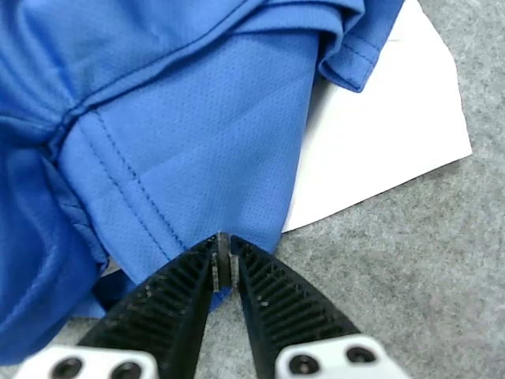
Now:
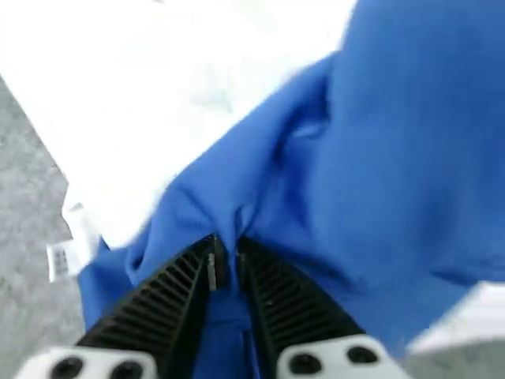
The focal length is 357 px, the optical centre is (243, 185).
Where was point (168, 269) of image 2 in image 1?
on the gripper
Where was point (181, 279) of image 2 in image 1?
on the gripper
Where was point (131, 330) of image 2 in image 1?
on the gripper
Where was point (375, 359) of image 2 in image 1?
on the gripper
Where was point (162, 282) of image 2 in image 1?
on the gripper
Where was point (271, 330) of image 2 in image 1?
on the gripper
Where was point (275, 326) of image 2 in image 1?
on the gripper
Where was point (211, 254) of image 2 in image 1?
on the gripper
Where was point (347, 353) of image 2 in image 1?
on the gripper
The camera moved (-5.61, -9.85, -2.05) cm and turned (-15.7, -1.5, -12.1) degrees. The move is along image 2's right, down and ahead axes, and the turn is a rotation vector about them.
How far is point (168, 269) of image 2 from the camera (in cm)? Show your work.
Same point in image 1: it moves with the camera, so can't triangulate
Estimated depth ≈ 10.8 cm
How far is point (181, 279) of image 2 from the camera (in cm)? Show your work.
Same point in image 1: it moves with the camera, so can't triangulate
Estimated depth ≈ 10.4 cm
